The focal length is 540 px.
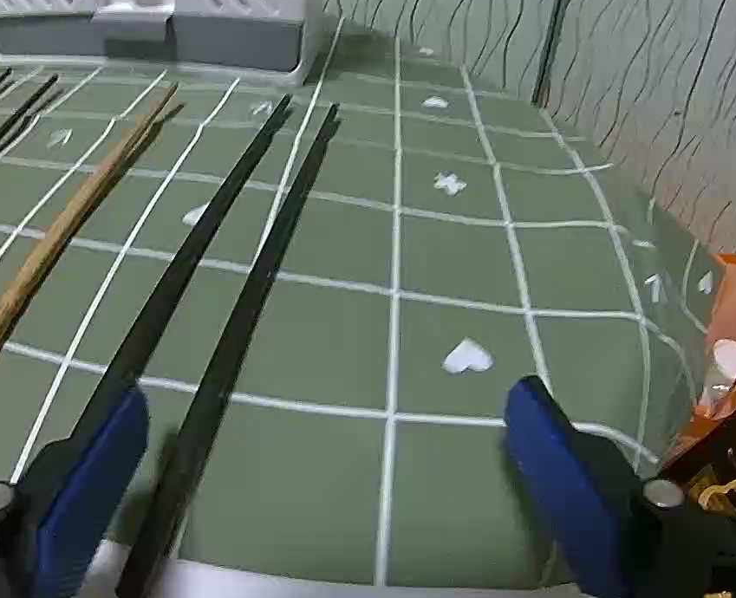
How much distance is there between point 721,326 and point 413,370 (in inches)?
21.91

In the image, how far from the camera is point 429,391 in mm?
153

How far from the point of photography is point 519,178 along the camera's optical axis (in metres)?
0.247

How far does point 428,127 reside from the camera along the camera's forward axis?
276 millimetres

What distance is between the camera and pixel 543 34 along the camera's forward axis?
1.734ft

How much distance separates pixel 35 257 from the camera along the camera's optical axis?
6.33 inches

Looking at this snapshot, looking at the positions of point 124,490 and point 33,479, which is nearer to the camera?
point 33,479

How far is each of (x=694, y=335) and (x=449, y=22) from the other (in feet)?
1.514

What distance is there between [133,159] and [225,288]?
9.5cm

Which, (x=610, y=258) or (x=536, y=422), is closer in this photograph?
(x=536, y=422)

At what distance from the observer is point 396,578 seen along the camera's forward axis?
112mm

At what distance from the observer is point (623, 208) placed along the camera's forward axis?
22.9cm

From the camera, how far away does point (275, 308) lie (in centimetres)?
16.8

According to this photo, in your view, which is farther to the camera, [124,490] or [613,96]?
[613,96]

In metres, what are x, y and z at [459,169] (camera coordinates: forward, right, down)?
(0.246, 0.044, -0.061)

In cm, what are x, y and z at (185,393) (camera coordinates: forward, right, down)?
(14.0, -5.0, 2.7)

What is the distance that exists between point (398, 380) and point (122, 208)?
0.411 ft

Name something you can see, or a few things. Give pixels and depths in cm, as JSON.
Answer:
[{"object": "wooden chopstick", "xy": [25, 279], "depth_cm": 15.3}]
